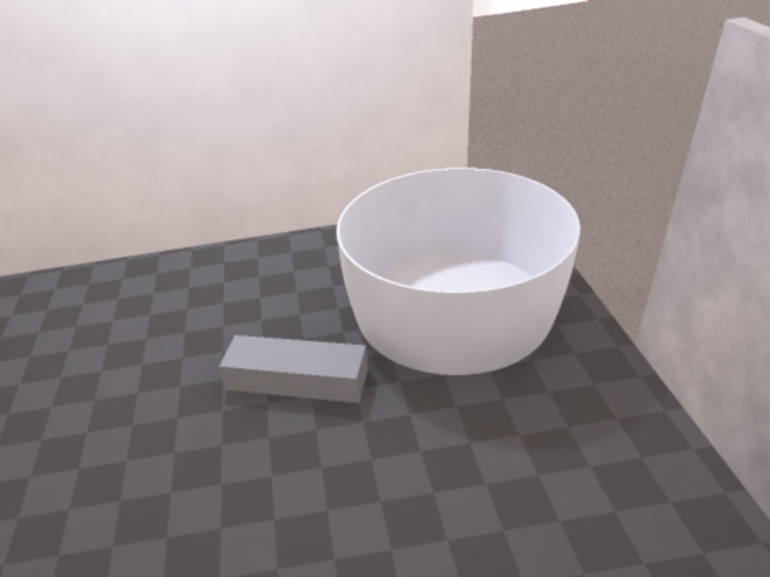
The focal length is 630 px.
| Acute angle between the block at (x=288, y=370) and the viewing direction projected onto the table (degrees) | 79 |
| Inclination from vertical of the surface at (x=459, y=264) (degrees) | 90 |
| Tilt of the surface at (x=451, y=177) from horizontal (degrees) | 89 |
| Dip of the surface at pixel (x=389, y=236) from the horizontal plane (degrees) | 82 |
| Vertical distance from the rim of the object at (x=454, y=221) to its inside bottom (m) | 0.093 |
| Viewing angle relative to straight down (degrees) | 54 |
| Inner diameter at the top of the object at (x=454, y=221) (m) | 0.203 |
